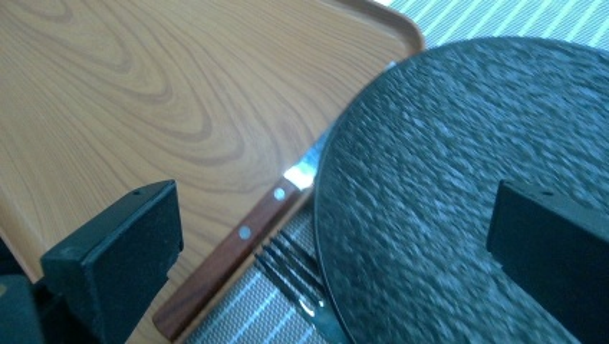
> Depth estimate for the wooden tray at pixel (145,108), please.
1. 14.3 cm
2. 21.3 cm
2
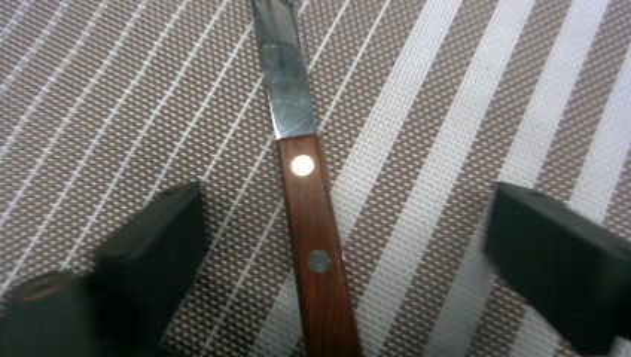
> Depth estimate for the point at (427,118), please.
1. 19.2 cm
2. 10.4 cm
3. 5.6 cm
2
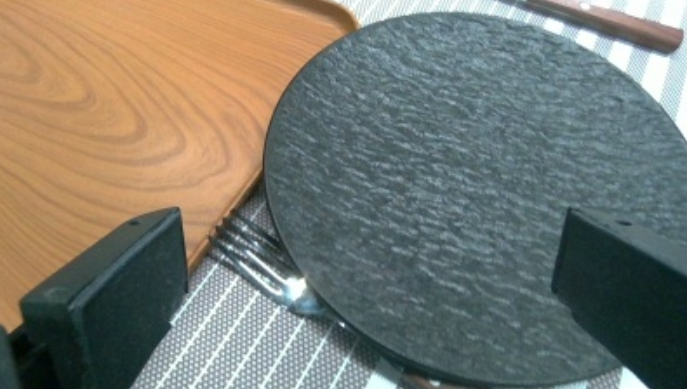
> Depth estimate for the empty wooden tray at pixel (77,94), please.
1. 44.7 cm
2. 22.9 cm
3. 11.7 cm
2
